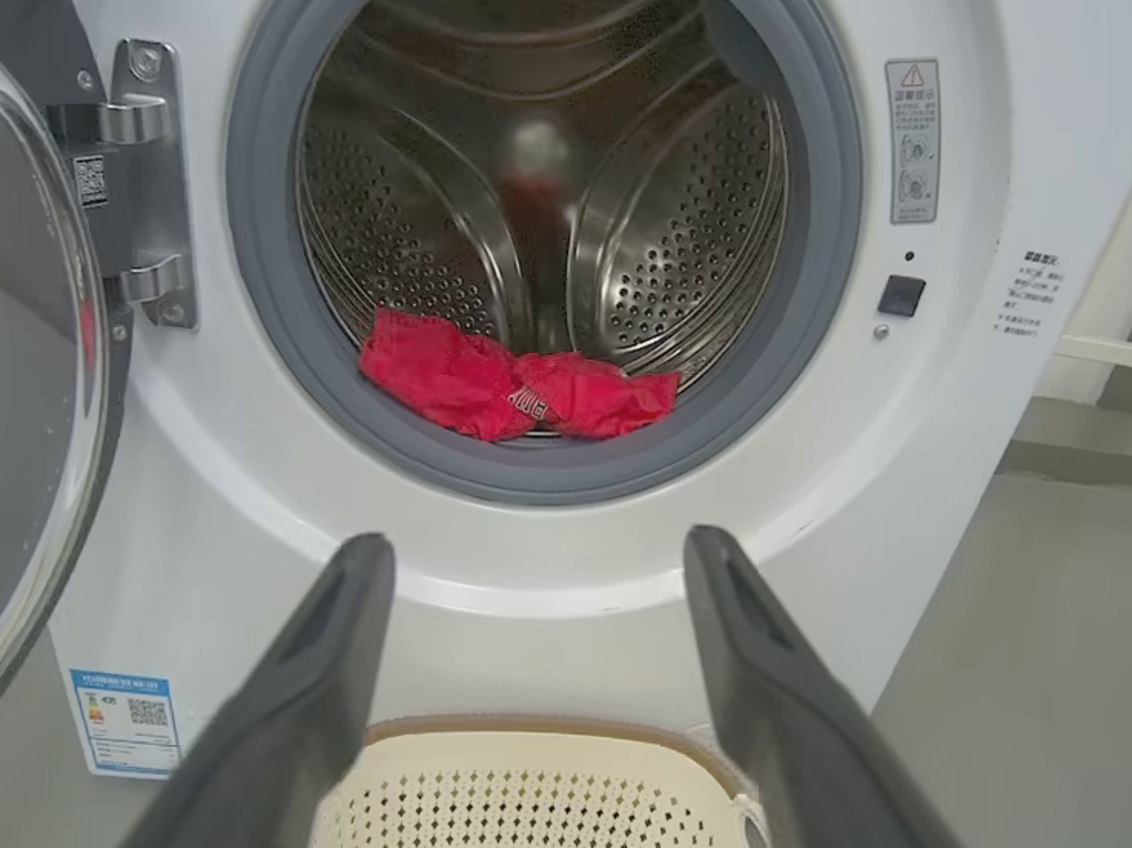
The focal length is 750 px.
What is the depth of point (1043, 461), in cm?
136.4
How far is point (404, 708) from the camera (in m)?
0.53
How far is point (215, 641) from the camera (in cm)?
49.9
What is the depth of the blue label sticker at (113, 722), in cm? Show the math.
Physical span: about 7.2 cm
Edges: (80, 722), (175, 722)
Span in pixels = 175 - 80 = 95 px
Distance from the camera = focal length * physical span / span in pixels = 750 * 7.2 / 95 = 56.8 cm
